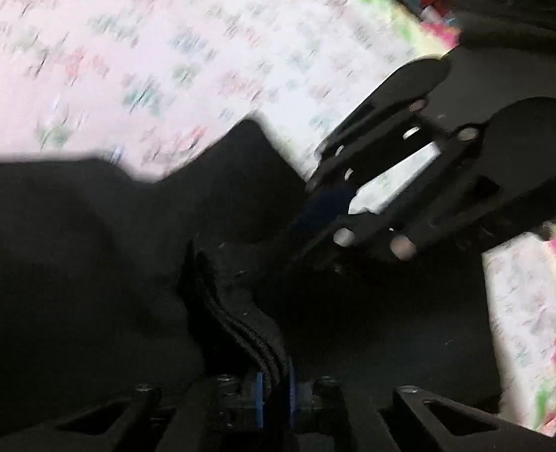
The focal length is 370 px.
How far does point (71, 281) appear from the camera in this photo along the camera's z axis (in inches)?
5.17

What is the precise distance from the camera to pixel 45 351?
0.116 m

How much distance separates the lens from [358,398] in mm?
86

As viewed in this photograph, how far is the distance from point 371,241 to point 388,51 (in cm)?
64.2

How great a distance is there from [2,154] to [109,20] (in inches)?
6.39

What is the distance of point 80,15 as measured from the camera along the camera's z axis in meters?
0.230

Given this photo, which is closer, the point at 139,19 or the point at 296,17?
the point at 139,19

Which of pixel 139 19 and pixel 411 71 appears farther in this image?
pixel 139 19

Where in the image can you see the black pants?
[26,266]

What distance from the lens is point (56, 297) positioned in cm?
12.5

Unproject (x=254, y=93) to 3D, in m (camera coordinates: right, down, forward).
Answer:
(-0.019, -0.111, 0.294)

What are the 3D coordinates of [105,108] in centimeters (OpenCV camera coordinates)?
(-10.5, -7.5, 20.2)

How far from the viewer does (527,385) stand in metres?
0.368

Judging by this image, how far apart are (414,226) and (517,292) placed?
53.0cm

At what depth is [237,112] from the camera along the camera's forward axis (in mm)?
269

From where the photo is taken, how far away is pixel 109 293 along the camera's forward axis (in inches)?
5.51

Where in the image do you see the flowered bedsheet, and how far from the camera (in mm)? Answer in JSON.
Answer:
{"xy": [76, 54], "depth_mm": 209}

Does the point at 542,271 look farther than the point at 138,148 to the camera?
Yes

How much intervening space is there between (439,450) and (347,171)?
0.133 metres
